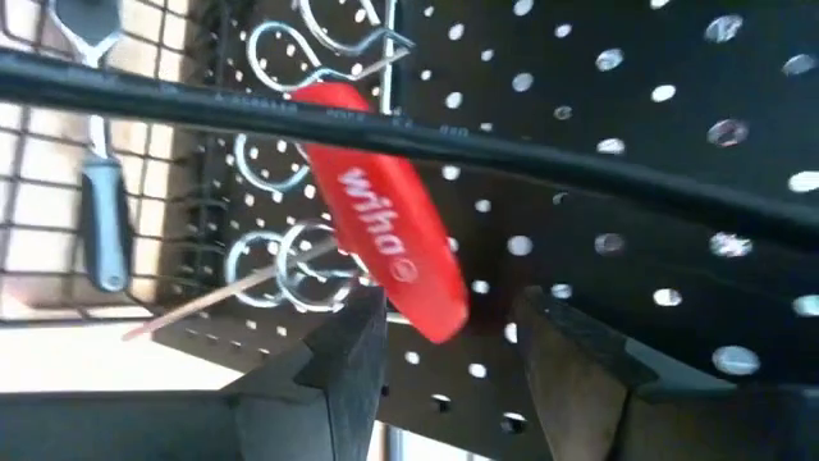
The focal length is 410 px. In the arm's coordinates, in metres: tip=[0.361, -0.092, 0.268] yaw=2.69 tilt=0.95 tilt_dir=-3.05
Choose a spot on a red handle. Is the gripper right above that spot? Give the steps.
Red handle: at (390, 229)
Spot straight below the gripper: (451, 300)
Gap right in the image ≈ -0.015 m
Gap up in the image ≈ 0.019 m
Image right, in the arm's axes = (cos(yaw), sin(yaw)) = (cos(2.69), sin(2.69)) = (-0.900, 0.436)
Image up, in the arm's axes = (-sin(yaw), cos(yaw)) = (-0.436, -0.900)
Move = gap right × image right + gap up × image up = -0.015 × (-0.900, 0.436) + 0.019 × (-0.436, -0.900) = (0.005, -0.024) m
New position = tip + move = (0.361, -0.092) + (0.005, -0.024) = (0.366, -0.116) m
Length of the move = √(0.005² + (-0.024)²) = 0.025 m
Lined up (within 0.02 m)? 0.025 ≥ 0.02, so no
